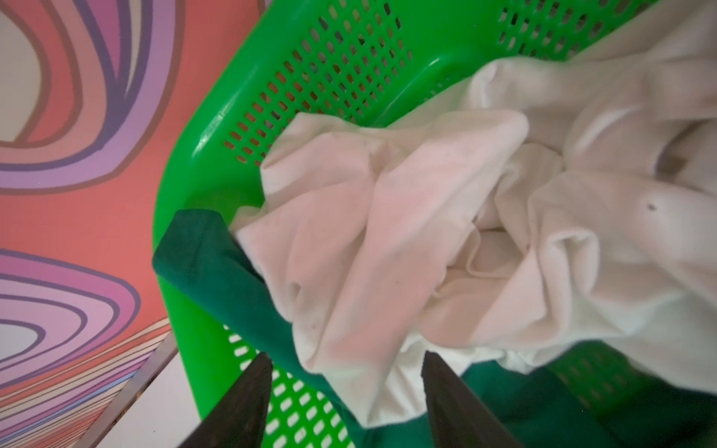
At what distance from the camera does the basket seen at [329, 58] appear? 6.0 inches
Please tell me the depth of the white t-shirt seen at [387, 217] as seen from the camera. 4.4 inches
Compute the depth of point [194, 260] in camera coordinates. 5.2 inches
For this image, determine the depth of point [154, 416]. 10.6 inches
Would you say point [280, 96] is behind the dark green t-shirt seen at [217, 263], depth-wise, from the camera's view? yes
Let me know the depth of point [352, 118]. 7.3 inches
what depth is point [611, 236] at 3.4 inches
